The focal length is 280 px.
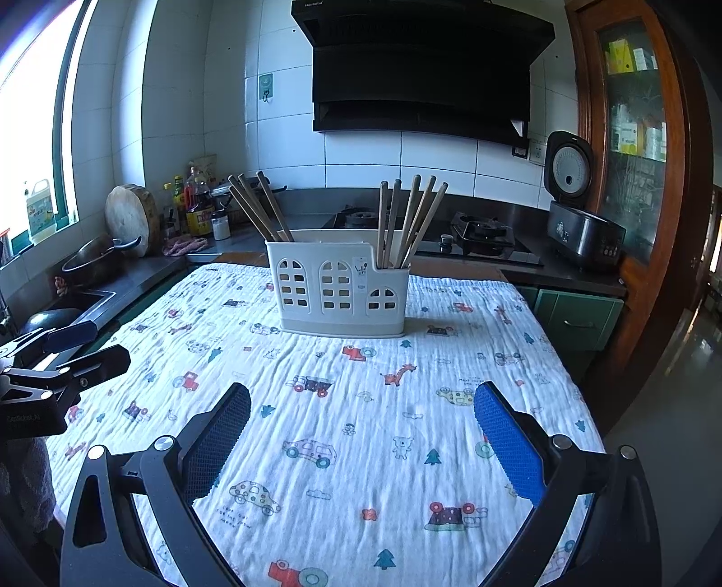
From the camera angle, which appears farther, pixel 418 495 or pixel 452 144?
pixel 452 144

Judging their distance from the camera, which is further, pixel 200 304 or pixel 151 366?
pixel 200 304

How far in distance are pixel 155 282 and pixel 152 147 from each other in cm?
63.0

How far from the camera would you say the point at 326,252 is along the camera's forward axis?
1.125ft

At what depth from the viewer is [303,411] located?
0.936ft

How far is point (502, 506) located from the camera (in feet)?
0.58

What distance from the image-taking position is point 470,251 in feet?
2.63

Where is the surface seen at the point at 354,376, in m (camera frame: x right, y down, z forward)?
(-0.007, 0.085, 0.333)

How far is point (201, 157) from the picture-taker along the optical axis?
3.448 feet

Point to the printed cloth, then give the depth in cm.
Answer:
[361, 407], 29.3 cm

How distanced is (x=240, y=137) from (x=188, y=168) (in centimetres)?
29.4

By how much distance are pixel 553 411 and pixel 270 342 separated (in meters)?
0.40

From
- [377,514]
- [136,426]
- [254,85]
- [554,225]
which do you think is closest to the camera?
[377,514]

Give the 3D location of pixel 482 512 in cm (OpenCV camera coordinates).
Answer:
(10.7, 17.9, 17.7)

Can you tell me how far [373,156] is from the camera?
106.4cm

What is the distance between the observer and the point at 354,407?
11.54 inches

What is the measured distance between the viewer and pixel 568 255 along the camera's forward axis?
0.77 metres

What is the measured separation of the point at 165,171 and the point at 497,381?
53.41 inches

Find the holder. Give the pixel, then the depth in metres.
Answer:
(339, 289), 0.370 metres
